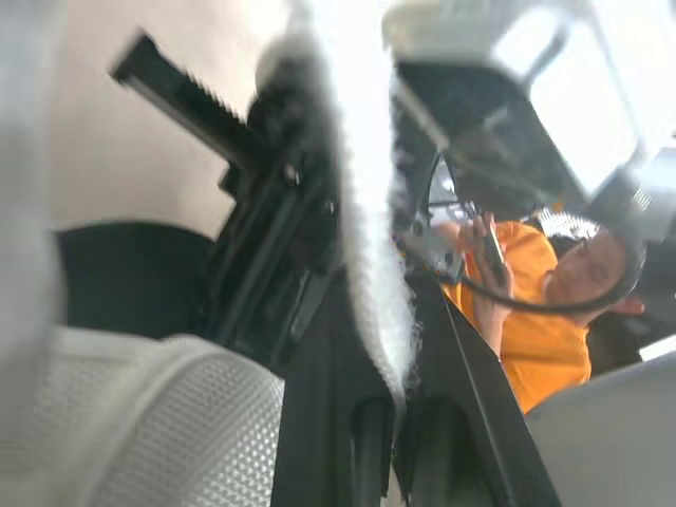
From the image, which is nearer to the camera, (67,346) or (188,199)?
(67,346)

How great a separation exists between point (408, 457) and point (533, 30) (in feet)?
0.241

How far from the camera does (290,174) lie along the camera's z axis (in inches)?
4.43

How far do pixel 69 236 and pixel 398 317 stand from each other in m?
0.089

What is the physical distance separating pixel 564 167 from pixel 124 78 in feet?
0.373

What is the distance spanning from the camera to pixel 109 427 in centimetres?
7.3

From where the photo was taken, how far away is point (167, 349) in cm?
8.3

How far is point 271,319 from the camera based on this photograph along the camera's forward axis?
0.105 m

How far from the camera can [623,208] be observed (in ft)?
0.308

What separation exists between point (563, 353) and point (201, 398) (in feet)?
3.154

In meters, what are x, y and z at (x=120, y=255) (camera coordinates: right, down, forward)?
(-0.058, 0.001, 0.111)

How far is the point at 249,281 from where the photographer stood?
0.104m

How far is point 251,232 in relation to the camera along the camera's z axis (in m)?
0.107

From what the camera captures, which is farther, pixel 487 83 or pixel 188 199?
pixel 188 199

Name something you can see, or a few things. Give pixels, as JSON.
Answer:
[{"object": "white woven strap", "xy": [363, 211]}]

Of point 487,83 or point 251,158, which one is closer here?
point 487,83

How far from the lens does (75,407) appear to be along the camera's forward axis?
0.076 m

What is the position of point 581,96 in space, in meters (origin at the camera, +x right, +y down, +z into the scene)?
(0.045, -0.028, 0.076)
